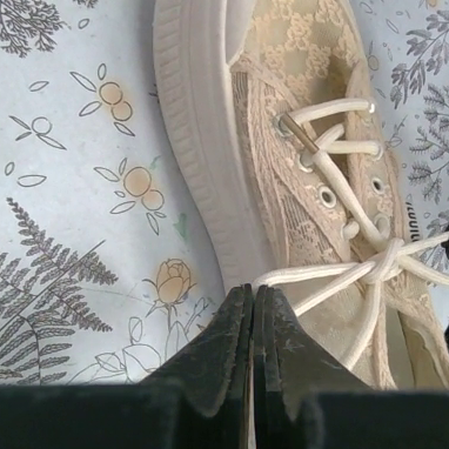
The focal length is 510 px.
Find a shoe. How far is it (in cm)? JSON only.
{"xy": [287, 162], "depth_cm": 18.6}
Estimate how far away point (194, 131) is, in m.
0.198
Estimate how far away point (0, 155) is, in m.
0.177
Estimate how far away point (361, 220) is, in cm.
19.4
